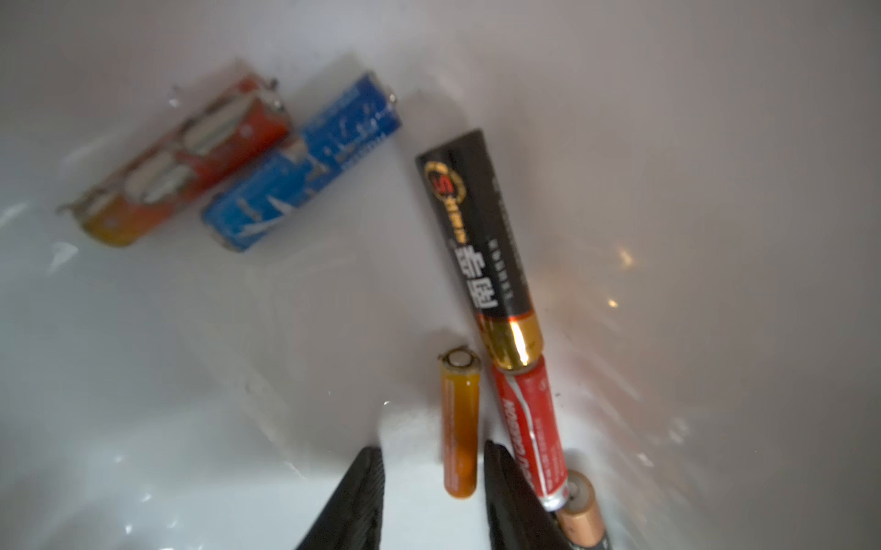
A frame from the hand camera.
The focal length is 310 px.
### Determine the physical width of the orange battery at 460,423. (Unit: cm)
1.1 cm

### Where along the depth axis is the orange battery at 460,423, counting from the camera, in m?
0.088 m

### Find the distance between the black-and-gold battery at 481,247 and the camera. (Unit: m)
0.067 m

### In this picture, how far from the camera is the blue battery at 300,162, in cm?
5.9 cm

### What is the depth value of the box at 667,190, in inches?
2.9 in

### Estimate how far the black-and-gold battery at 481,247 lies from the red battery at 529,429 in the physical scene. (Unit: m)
0.051 m

